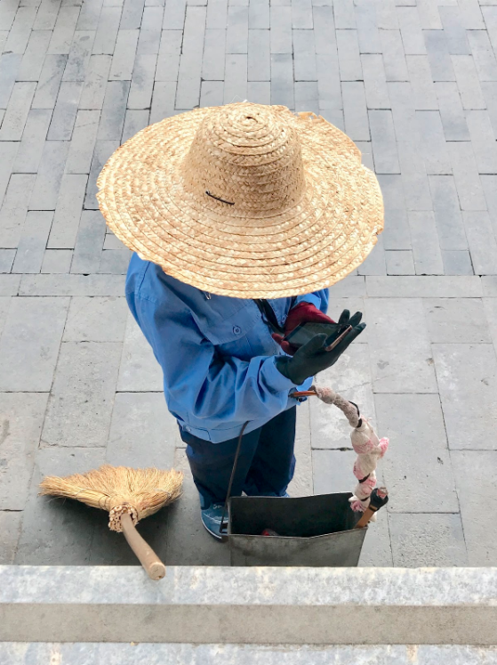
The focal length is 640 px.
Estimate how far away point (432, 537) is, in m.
3.23
